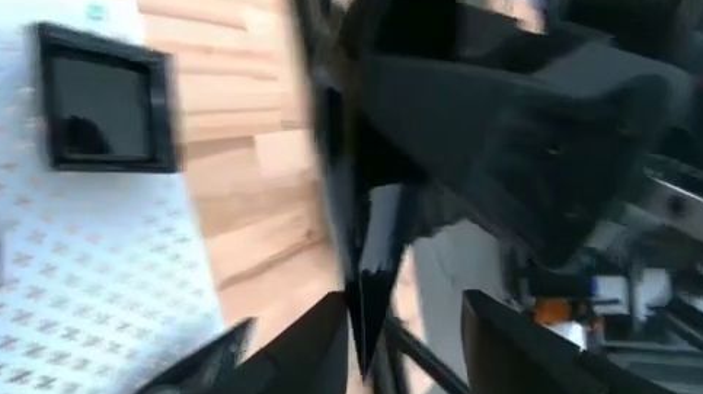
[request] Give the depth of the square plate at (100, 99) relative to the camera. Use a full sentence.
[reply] The range from the camera to the square plate at (100, 99) is 221 mm.
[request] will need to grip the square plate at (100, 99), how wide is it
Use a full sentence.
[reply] For the square plate at (100, 99), the width is 62 mm.
